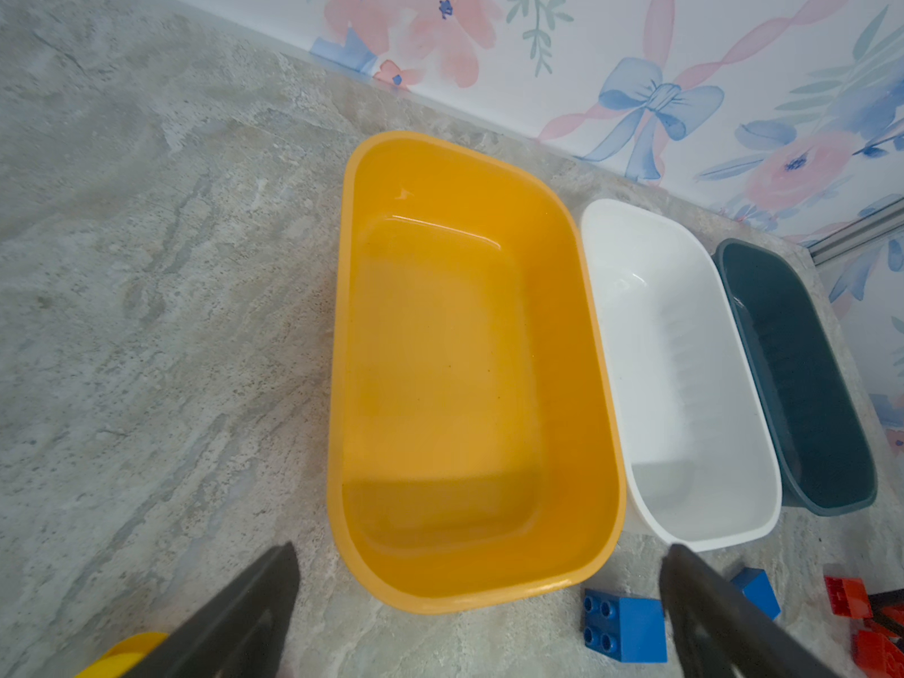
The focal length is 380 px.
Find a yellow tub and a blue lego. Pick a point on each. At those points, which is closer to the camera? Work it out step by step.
Yellow tub: at (477, 490), depth ≈ 24.5 cm
Blue lego: at (752, 582), depth ≈ 31.3 cm
Depths: 24.5 < 31.3
Closer: yellow tub
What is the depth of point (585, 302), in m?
0.26
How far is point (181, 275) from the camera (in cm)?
21.4
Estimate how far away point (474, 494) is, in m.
0.24
